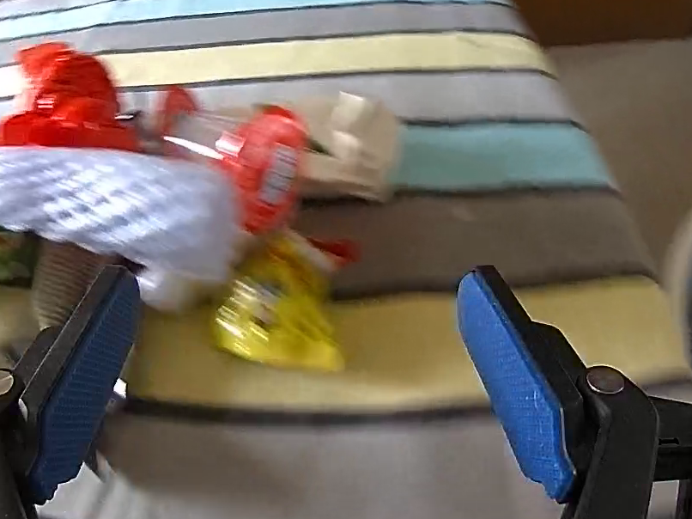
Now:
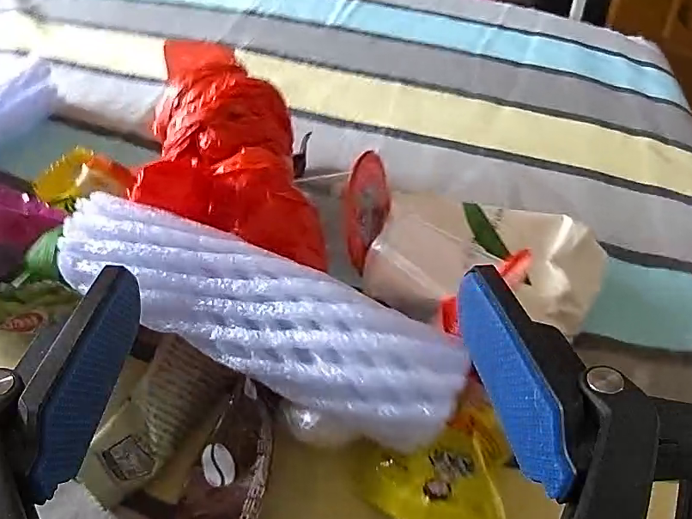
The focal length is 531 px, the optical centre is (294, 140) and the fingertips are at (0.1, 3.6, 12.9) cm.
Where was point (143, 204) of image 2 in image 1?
out of view
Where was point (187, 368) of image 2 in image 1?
[62, 273]
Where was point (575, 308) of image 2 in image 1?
[371, 161]
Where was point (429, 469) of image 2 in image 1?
[251, 300]
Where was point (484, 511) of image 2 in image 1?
[310, 330]
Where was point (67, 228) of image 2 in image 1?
out of view
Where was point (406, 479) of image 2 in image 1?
[239, 317]
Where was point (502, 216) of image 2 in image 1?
[294, 108]
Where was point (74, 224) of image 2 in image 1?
out of view
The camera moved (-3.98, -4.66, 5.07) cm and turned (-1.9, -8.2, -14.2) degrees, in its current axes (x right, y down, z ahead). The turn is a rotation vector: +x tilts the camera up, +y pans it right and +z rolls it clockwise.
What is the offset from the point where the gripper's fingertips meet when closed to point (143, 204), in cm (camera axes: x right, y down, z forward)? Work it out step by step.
Match in image 1: out of view, so can't triangulate
Depth by eye ≈ 15.2 cm
Right of the camera ≈ -4.5 cm
Down from the camera ≈ 1.9 cm
From the fingertips = (right, down, depth) - fingertips = (-4.5, 1.9, 15.2) - (0.1, 3.6, 12.9) = (-4.6, -1.7, 2.3) cm
Between the fingers? no
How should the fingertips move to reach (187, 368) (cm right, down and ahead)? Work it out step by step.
Match in image 1: (62, 273)
Lens distortion: large, but it has little effect on this depth
Without the rotation = (62, 273) rotated by (1.9, 8.2, 14.2) degrees = (127, 200)
Disparity in y = 200 - 368 = -168 px
Pixels from centre = 200 - 140 = 60 px
Depth = (focal length · move down - pixels from centre · move ahead) / disparity = (531 · (-4.66) - 60 · 5.07) / (-168) = (-2474.46 - 304.2) / (-168) = -2778.66 / (-168) = 16.5 cm
Right of the camera ≈ -3.6 cm
Down from the camera ≈ 7.7 cm
From the fingertips = (right, down, depth) - fingertips = (-3.6, 7.7, 16.5) - (0.1, 3.6, 12.9) = (-3.7, 4.1, 3.6) cm
Between the fingers? no
